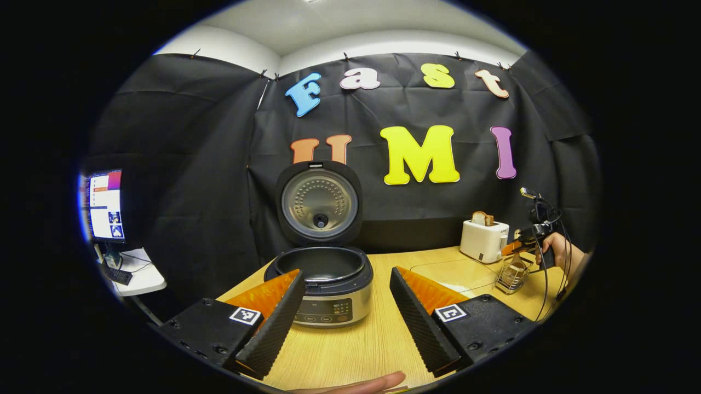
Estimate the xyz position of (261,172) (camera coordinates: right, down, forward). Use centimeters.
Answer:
(-46.7, -16.0, 82.0)

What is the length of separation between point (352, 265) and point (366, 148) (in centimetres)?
57.7

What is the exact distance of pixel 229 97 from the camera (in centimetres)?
64.5

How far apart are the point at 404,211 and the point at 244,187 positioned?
0.813 metres

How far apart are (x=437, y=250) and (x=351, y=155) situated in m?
0.629

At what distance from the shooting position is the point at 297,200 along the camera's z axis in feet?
1.428

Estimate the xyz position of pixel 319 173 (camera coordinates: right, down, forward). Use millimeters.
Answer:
(-73, -68, 404)

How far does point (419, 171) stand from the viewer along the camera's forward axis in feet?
2.230

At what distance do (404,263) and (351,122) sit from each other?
755 millimetres

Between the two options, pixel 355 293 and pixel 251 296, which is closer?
pixel 251 296

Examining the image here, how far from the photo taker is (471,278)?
0.377m

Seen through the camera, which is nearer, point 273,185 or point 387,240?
point 387,240

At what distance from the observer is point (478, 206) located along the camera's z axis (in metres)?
0.623

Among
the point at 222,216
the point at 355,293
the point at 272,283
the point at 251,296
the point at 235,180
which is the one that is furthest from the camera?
the point at 235,180

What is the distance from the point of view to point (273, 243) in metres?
0.856

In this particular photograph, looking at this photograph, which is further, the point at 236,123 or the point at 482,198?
the point at 236,123

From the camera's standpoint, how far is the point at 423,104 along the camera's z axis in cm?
65.7

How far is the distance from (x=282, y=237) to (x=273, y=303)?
33.32 inches

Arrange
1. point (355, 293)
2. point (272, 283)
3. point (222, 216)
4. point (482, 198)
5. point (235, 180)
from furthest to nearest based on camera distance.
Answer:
point (235, 180)
point (222, 216)
point (482, 198)
point (355, 293)
point (272, 283)

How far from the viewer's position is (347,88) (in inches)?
29.64

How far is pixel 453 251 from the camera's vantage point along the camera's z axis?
0.626 meters

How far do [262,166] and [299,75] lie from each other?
0.742m

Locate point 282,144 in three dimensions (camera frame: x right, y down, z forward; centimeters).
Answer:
(-36.1, -33.0, 84.0)
